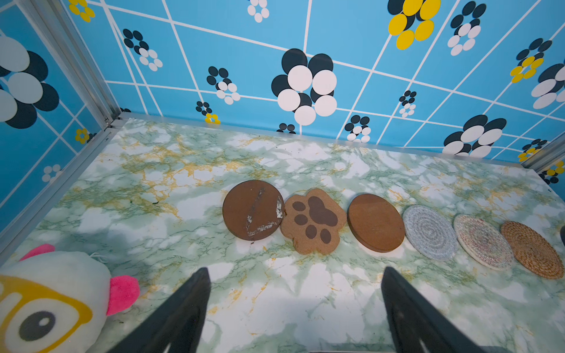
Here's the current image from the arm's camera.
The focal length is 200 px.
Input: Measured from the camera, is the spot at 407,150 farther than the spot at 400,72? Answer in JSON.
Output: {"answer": true}
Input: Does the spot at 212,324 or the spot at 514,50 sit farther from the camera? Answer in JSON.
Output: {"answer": "spot at 514,50"}
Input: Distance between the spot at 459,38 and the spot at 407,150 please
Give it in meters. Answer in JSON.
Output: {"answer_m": 0.254}
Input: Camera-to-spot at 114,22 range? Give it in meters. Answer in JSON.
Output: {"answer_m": 0.370}
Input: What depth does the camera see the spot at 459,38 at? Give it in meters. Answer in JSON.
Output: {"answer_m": 0.392}
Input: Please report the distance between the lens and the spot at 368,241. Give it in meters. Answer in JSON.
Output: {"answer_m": 0.357}
